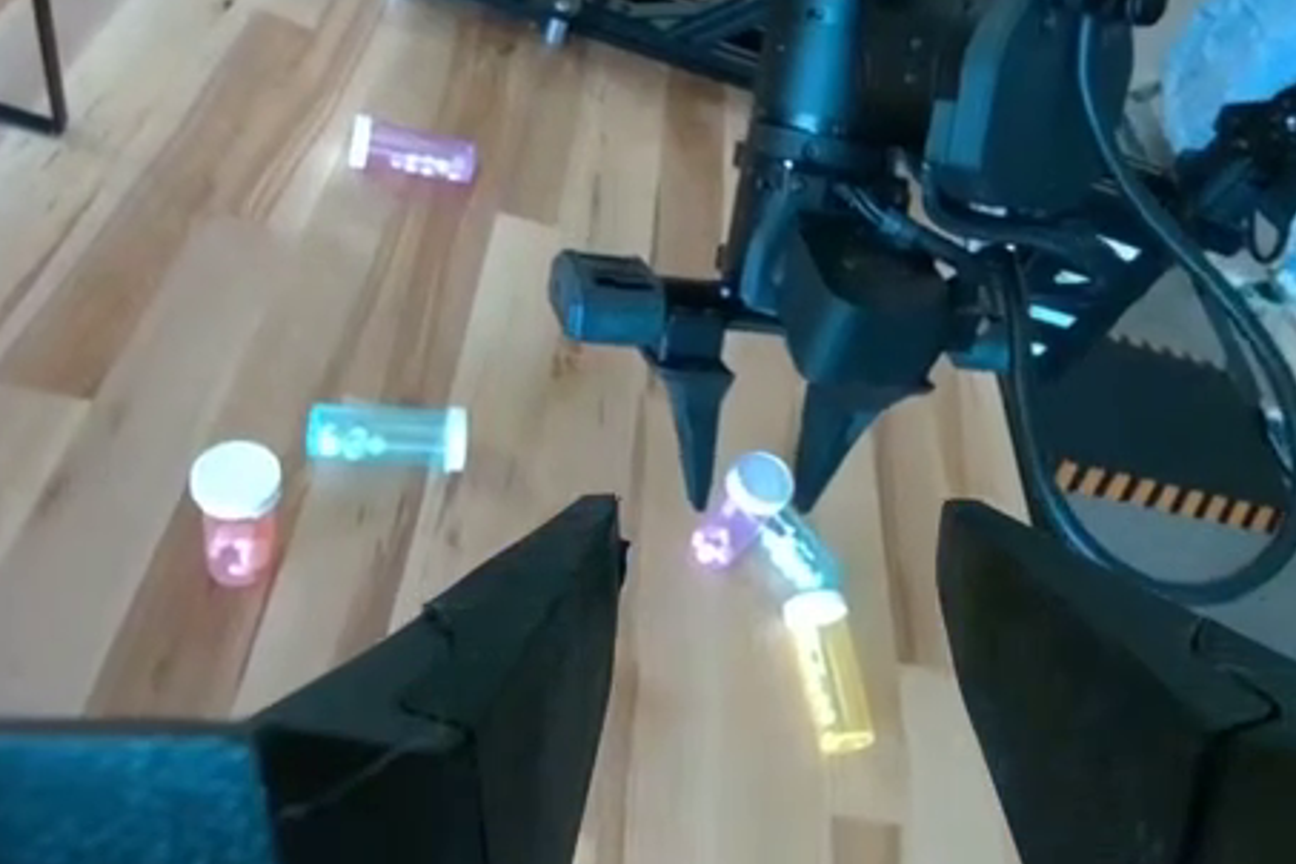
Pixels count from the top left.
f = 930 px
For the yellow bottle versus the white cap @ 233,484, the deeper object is the yellow bottle.
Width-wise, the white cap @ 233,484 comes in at 2.7 centimetres.
